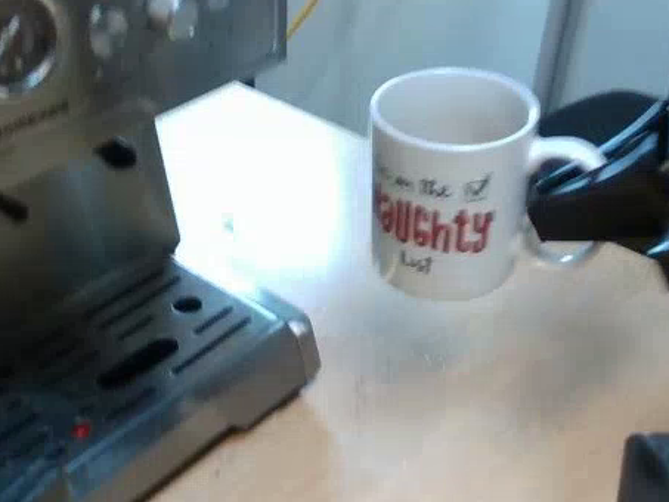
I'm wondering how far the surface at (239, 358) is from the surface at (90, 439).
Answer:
about 9.9 cm
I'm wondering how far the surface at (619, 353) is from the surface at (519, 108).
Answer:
about 25.0 cm
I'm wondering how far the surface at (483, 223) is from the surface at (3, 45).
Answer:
about 23.0 cm
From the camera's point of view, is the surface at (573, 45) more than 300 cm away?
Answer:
no
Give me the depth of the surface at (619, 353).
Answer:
about 63.2 cm
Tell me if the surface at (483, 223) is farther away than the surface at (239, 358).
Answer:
no
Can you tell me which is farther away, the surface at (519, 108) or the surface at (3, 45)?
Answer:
the surface at (519, 108)
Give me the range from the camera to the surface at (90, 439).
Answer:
about 46.8 cm
